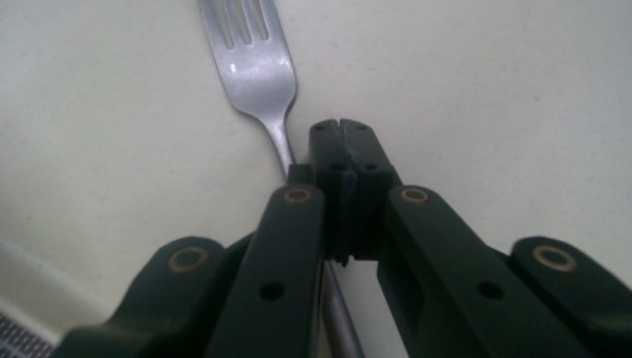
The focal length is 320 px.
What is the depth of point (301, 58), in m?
0.109
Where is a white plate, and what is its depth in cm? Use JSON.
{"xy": [486, 84], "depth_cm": 11.9}
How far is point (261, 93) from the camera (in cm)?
10.6
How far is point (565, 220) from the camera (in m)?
0.126
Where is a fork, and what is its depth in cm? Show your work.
Position in the image: (246, 39)
Opposite edges: (227, 92), (294, 73)
Apparent span = √((294 − 227)² + (92 − 73)²) = 70 px
Actual span ≈ 2.3 cm
Depth = focal length × actual span ÷ apparent span = 320 × 2.3 ÷ 70 = 10.5 cm
